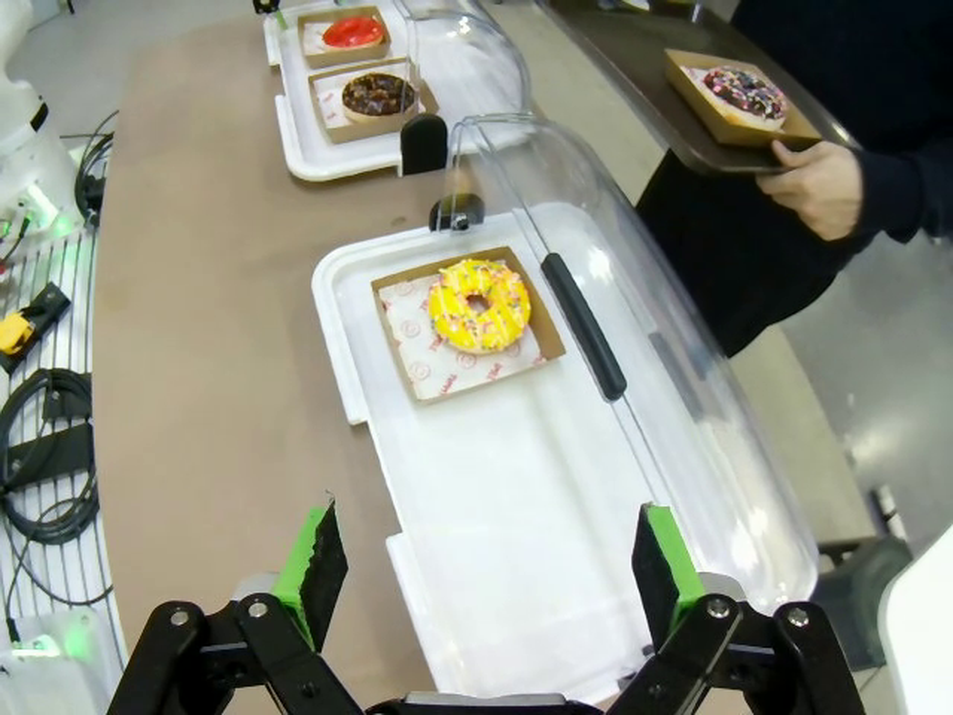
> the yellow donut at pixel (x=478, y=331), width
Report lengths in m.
0.091 m
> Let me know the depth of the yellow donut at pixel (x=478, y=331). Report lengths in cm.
48.0 cm
